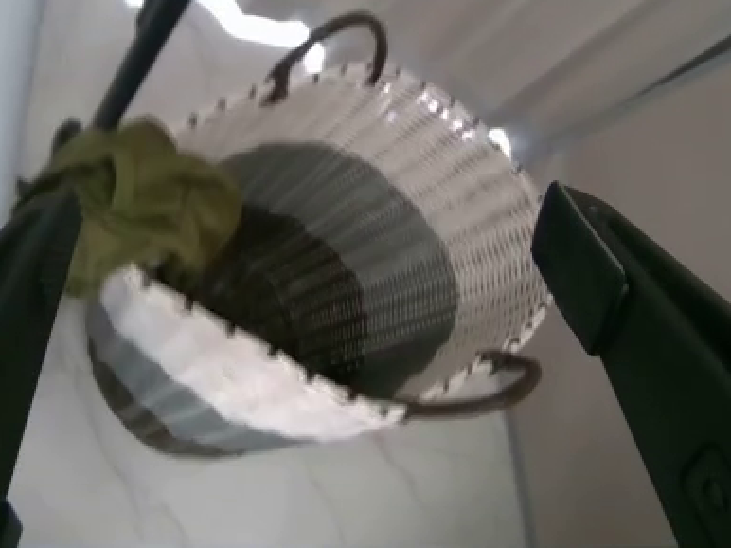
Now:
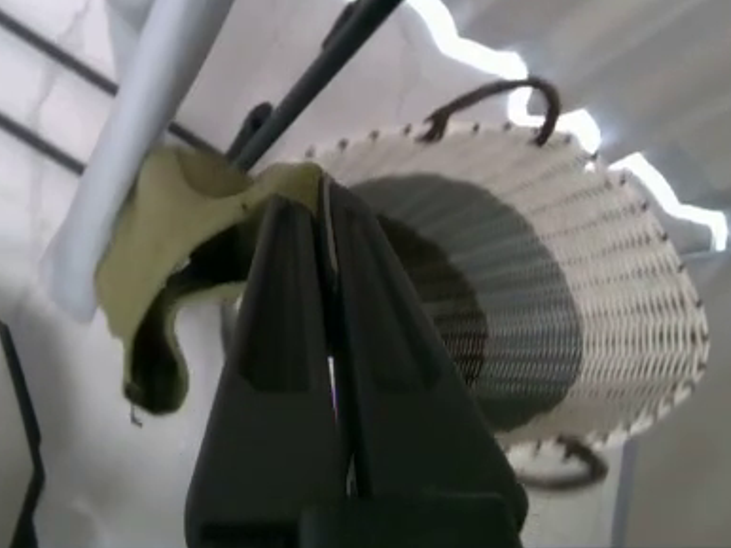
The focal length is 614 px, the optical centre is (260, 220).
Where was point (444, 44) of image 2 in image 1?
[231, 27]
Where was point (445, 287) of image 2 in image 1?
[308, 259]
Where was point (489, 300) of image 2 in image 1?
[354, 257]
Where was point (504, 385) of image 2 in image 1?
[394, 333]
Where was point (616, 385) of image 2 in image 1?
[496, 294]
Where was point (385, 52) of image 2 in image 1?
[177, 44]
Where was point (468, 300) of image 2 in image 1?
[334, 264]
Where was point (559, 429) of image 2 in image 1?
[474, 349]
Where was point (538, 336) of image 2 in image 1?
[410, 276]
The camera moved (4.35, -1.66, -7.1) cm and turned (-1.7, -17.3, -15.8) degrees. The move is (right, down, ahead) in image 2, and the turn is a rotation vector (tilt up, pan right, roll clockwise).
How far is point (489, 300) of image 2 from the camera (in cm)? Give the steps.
Match in image 1: (354, 257)
Lens distortion: small
Corrected for the turn = (354, 257) rotated by (1.7, 17.3, 15.8) degrees = (543, 295)
Parallax in x = 543 - 489 = 54 px
Pixels from centre = 543 - 260 = 283 px
Depth = (focal length * move right - pixels from centre * move ahead) / parallax = (614 * 4.35 - 283 * (-7.1)) / 54 = (2670.9 - (-2009.3)) / 54 = 4680.2 / 54 = 86.7 cm
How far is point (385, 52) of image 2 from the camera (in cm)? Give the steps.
Match in image 1: (177, 44)
Lens distortion: small
Corrected for the turn = (177, 44) rotated by (1.7, 17.3, 15.8) degrees = (417, 31)
Parallax in x = 417 - 385 = 32 px
Pixels from centre = 417 - 260 = 157 px
Depth = (focal length * move right - pixels from centre * move ahead) / parallax = (614 * 4.35 - 157 * (-7.1)) / 32 = (2670.9 - (-1114.7)) / 32 = 3785.6 / 32 = 118.3 cm
